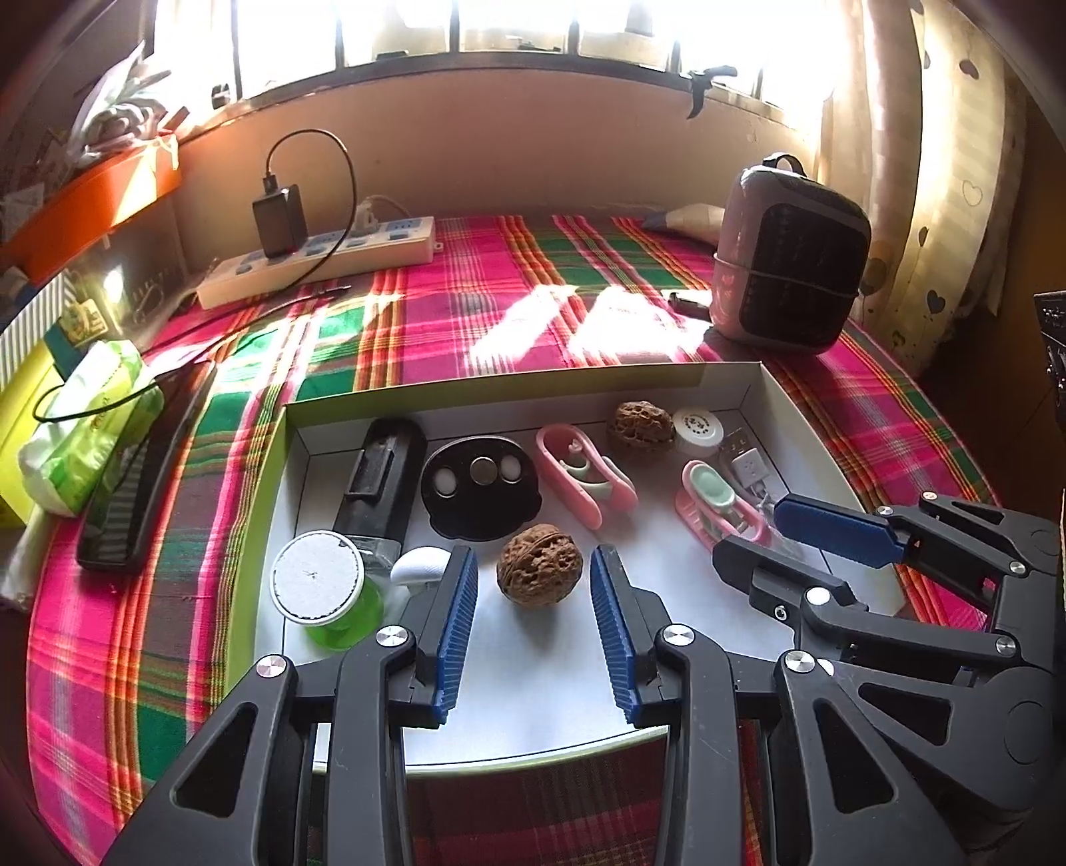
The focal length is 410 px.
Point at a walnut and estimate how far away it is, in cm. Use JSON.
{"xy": [540, 573], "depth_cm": 12.9}
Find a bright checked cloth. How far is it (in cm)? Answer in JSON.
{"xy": [467, 300], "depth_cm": 28.6}
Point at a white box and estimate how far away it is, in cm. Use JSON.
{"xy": [787, 414], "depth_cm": 17.7}
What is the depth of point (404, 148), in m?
0.37
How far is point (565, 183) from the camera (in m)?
0.44
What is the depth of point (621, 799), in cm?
9.8
